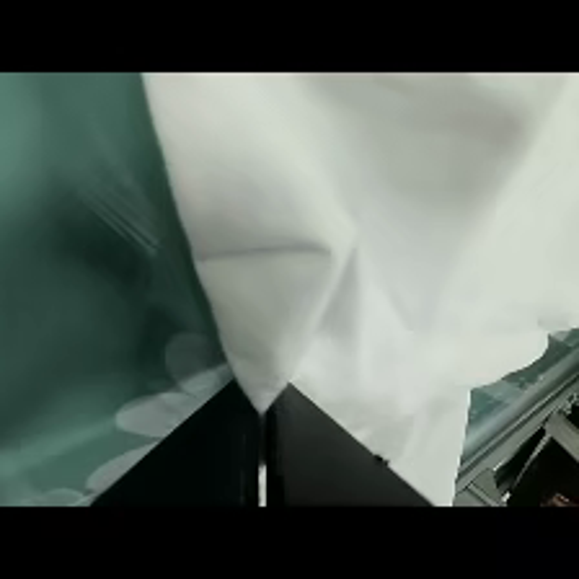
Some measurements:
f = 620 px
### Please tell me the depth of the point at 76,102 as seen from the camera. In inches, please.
4.0 in

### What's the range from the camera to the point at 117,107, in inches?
4.2 in

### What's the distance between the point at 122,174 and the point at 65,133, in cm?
1.4 cm

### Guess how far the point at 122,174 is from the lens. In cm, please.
11.5 cm

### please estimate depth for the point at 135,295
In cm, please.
13.3 cm

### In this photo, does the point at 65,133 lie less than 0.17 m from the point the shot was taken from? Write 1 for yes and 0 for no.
1

